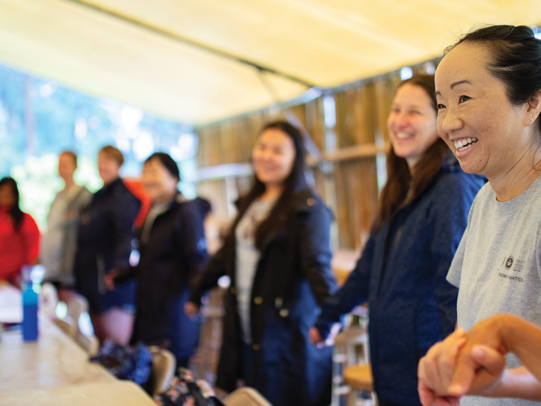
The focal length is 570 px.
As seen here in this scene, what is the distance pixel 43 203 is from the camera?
28.9ft

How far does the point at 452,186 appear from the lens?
1.74 m

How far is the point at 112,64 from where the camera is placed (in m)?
6.31

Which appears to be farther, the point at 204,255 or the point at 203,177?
the point at 203,177

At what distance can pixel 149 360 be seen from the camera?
2398 millimetres

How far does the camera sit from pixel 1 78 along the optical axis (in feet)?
27.2

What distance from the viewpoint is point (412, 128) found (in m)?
1.90

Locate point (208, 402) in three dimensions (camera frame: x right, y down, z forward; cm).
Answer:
(-19, 61, 172)

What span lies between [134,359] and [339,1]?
8.05 ft

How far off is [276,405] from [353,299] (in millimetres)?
732

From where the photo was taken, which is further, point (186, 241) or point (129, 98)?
point (129, 98)

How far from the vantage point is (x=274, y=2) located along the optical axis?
3.82 meters

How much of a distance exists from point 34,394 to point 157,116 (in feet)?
21.9

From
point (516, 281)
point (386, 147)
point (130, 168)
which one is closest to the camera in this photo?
point (516, 281)

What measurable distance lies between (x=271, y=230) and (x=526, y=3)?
1.96 m

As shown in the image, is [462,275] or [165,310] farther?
[165,310]

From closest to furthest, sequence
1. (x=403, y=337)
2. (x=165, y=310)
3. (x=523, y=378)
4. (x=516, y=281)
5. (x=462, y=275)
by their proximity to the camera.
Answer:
1. (x=523, y=378)
2. (x=516, y=281)
3. (x=462, y=275)
4. (x=403, y=337)
5. (x=165, y=310)

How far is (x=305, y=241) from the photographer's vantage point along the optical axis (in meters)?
2.62

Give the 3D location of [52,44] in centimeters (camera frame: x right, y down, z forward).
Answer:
(-242, -176, 628)

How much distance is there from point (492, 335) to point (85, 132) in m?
8.79

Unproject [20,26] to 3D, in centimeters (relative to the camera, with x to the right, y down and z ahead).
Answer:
(-266, -187, 600)

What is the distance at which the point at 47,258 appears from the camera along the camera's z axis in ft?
15.5

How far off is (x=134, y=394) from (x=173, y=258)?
5.89 feet
